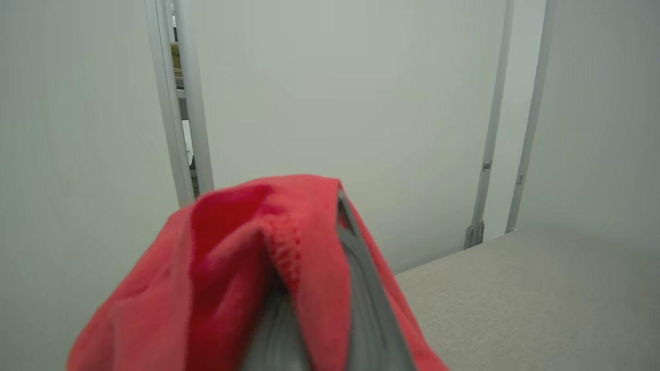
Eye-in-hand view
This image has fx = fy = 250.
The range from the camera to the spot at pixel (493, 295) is 0.477 meters.
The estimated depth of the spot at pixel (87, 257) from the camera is 0.489 meters.
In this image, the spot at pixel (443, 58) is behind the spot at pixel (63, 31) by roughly 0.372 meters.
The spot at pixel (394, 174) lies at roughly 0.805 meters from the camera.
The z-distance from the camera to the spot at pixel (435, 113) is 0.808 meters.
